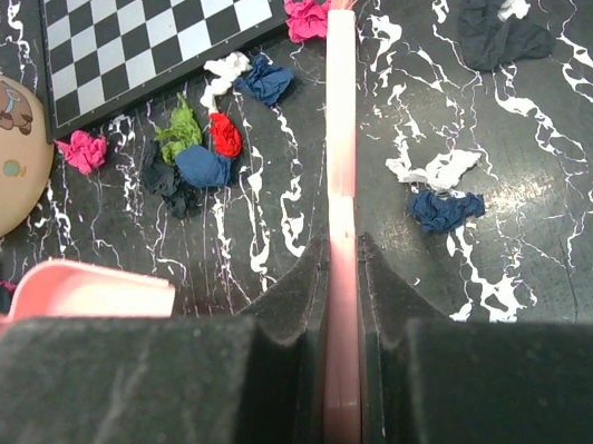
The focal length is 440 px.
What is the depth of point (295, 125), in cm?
41.9
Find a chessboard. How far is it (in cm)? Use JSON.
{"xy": [122, 41], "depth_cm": 48.6}
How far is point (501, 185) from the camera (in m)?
0.349
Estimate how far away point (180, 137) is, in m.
0.446
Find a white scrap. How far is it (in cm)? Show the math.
Position in the image: (229, 69)
Endpoints: (200, 100), (238, 52)
Apparent size = √((238 - 200)² + (100 - 52)²) = 61 px
Real size ≈ 6.2 cm
Depth = focal length × real size / apparent size = 440 × 6.2 / 61 = 44.7 cm
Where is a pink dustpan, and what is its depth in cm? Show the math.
Position in the image: (60, 287)
Endpoints: (12, 301), (166, 281)
Apparent size = √((166 - 12)² + (301 - 281)²) = 155 px
Real size ≈ 13.0 cm
Depth = focal length × real size / apparent size = 440 × 13.0 / 155 = 36.9 cm
